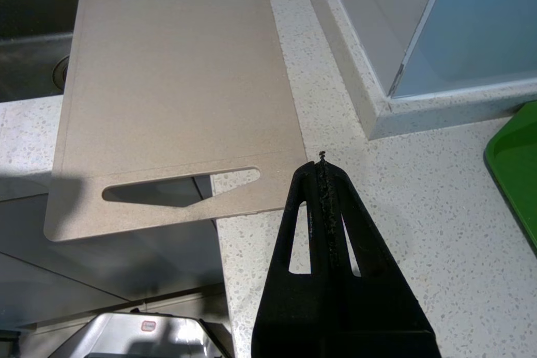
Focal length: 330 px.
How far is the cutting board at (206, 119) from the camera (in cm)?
35.7
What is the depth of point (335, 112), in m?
0.375
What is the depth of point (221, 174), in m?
0.338
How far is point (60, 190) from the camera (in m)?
0.319
